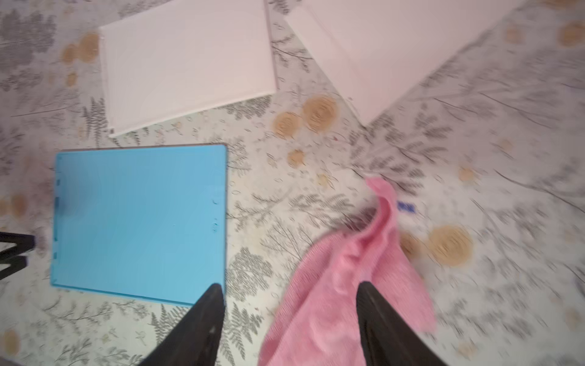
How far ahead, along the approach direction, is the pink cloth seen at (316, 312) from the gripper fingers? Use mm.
Approx. 71 millimeters.
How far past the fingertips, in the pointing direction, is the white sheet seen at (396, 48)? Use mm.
Roughly 190 millimeters ahead of the tips.
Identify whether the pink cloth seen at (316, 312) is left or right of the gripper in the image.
Right, judging by the image.
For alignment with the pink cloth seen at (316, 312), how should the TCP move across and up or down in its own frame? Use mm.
Move 27 millimeters right and 120 millimeters down.
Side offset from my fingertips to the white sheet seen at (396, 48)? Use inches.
Roughly 4.4 inches right.
